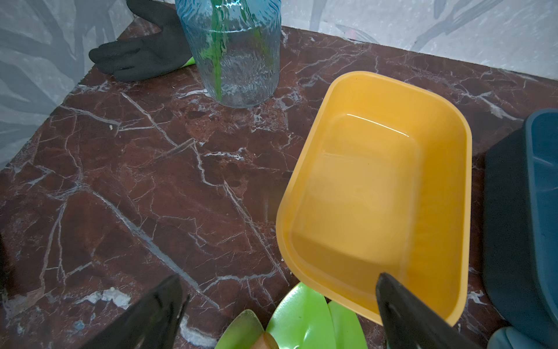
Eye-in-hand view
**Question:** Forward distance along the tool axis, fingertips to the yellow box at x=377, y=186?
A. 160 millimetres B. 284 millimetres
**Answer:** A.

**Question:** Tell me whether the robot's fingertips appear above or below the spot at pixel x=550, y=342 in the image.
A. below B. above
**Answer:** B.

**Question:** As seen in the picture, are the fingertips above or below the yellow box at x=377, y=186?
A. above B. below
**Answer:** B.

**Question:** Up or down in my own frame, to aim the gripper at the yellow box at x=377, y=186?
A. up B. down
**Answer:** B.

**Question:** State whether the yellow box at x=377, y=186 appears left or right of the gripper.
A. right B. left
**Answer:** A.

